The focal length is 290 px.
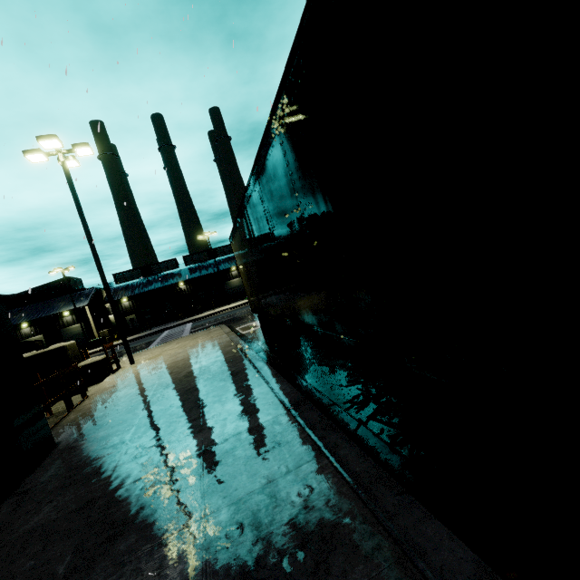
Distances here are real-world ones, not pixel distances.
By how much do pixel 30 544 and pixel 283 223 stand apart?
4632mm

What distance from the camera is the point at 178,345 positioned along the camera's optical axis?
14.8m

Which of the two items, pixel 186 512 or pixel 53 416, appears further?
pixel 53 416

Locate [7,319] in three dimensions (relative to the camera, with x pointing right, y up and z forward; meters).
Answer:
(-5.40, -0.56, 5.55)

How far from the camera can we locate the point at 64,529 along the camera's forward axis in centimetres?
311

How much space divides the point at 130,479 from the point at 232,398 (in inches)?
78.6

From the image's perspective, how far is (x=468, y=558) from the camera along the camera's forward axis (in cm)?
170

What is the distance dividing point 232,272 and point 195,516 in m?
52.5

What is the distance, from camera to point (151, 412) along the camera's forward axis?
5.95m

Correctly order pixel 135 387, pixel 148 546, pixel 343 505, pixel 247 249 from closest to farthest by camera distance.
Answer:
pixel 343 505 < pixel 148 546 < pixel 247 249 < pixel 135 387

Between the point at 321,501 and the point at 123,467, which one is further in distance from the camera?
the point at 123,467

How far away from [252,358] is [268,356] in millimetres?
673

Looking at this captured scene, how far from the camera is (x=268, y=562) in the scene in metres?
2.07

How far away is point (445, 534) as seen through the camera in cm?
187

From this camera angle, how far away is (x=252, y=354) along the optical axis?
8117mm

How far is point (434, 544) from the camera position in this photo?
1.83 m

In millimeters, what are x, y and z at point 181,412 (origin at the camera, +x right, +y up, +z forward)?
(-2032, -2304, 5441)

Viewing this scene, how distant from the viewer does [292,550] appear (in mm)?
2102

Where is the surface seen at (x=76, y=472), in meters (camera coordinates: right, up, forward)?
(-3.19, -2.73, 4.33)

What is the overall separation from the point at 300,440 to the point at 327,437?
1.14ft

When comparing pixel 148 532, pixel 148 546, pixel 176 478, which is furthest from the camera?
pixel 176 478

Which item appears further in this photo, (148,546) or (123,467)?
(123,467)

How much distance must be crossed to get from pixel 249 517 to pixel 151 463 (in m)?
2.11
